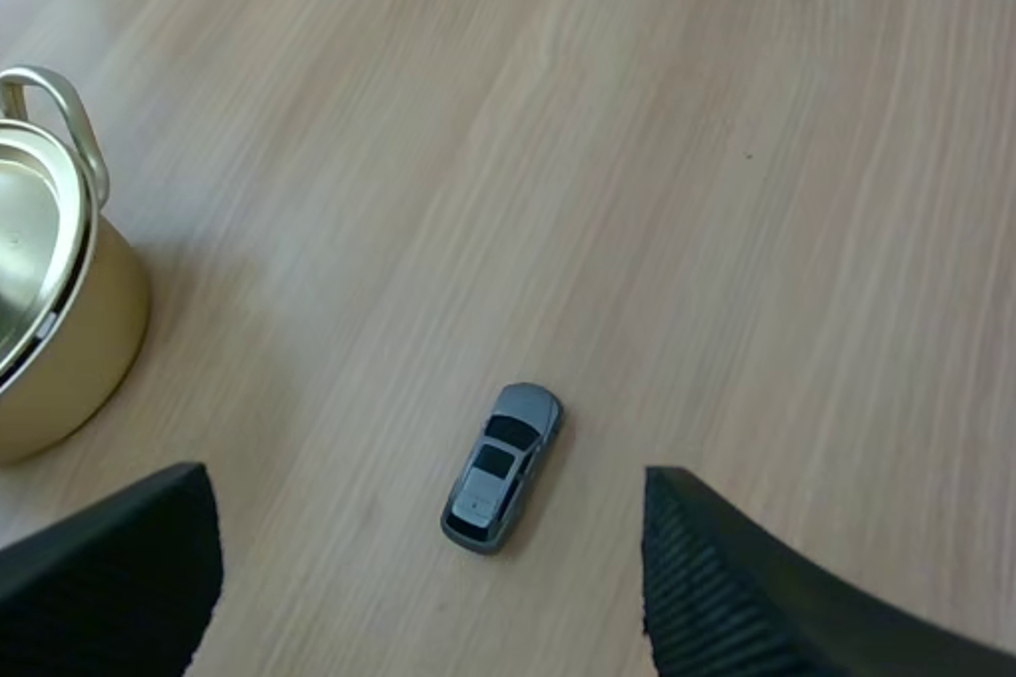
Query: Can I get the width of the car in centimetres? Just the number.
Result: 2.6
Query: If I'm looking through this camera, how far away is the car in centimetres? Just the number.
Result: 28.6
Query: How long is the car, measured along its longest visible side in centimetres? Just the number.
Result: 6.6
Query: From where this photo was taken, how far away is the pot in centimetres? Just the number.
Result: 32.2
